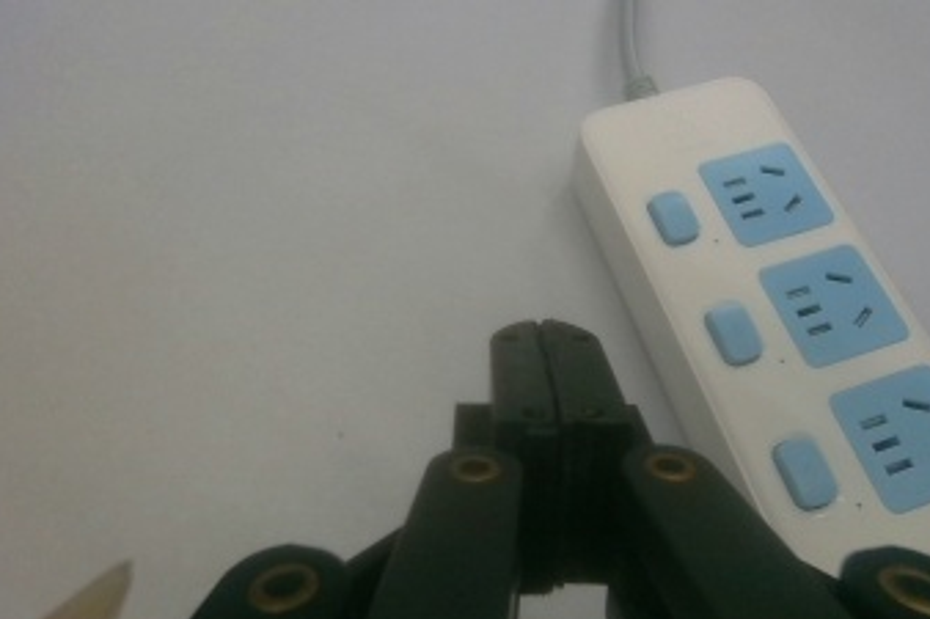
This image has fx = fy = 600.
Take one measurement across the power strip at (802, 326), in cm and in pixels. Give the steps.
Actual size ≈ 7.6 cm
Endpoints: (675, 410), (884, 273)
Size in the image = sqrt((884 - 675)^2 + (410 - 273)^2) = 250 px
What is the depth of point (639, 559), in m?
0.068
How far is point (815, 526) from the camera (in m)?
0.153
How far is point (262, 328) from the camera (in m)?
0.208
